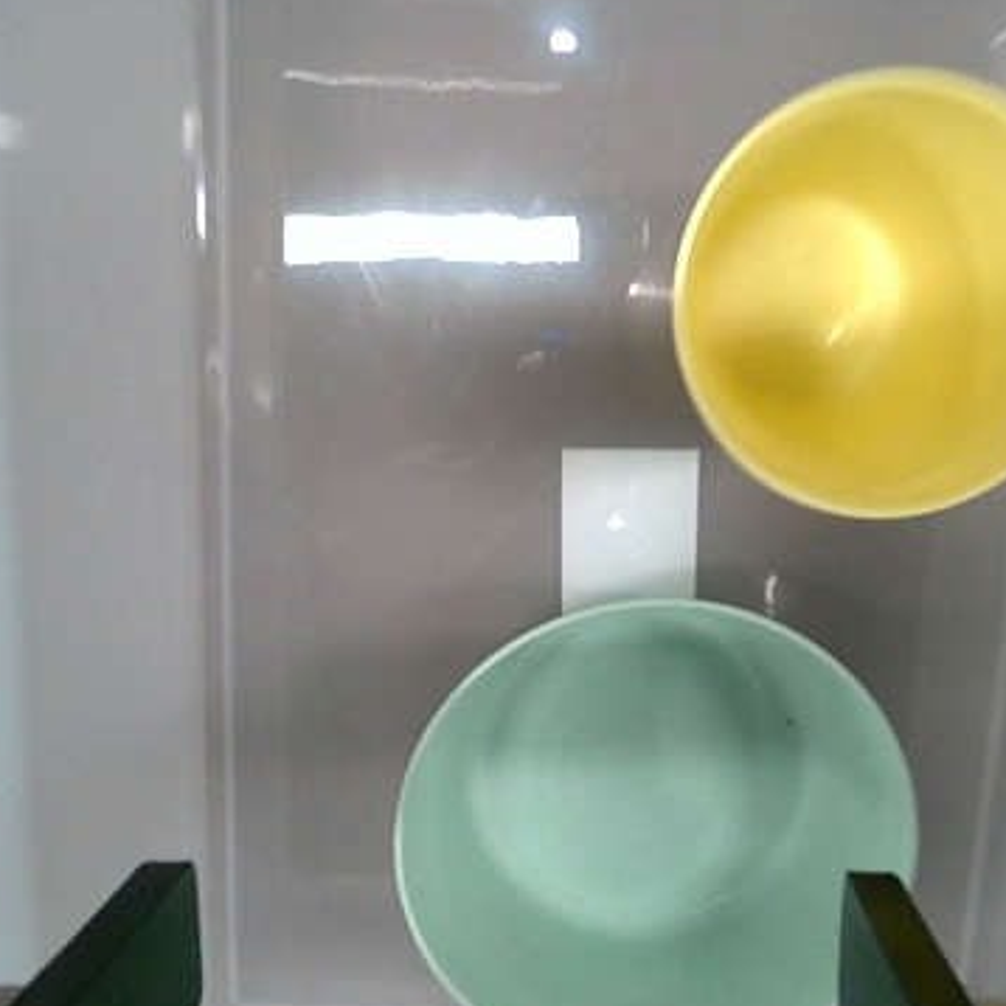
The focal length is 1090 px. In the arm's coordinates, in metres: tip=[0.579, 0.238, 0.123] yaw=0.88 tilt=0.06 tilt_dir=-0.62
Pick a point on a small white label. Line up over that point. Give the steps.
Small white label: pixel (628, 529)
Going straight down, the gripper lands at: (553, 682)
Gap right in the picture ≈ 0.021 m
Gap up in the picture ≈ 0.042 m
Picture right, in the arm's axes = (cos(yaw), sin(yaw)) = (cos(0.88), sin(0.88)) = (0.637, 0.771)
Picture up, in the arm's axes = (-sin(yaw), cos(yaw)) = (-0.771, 0.637)
Move = gap right · picture right + gap up · picture up = 0.021 · (0.637, 0.771) + 0.042 · (-0.771, 0.637) = (-0.019, 0.043) m
Goal = tip + move = (0.579, 0.238) + (-0.019, 0.043) = (0.560, 0.281) m
Length of the move = √((-0.019)² + 0.043²) = 0.047 m
Lined up before moving (within 0.02 m)? 0.047 ≥ 0.02, so no
